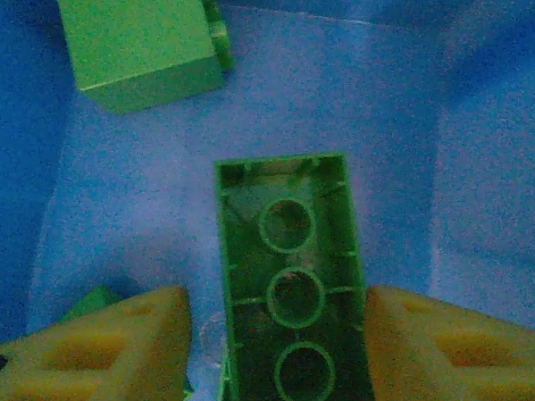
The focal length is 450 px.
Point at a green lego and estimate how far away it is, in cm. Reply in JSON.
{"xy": [147, 36], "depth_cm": 12.0}
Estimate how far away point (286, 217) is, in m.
0.12
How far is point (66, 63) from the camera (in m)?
0.14
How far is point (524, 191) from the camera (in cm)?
10.2
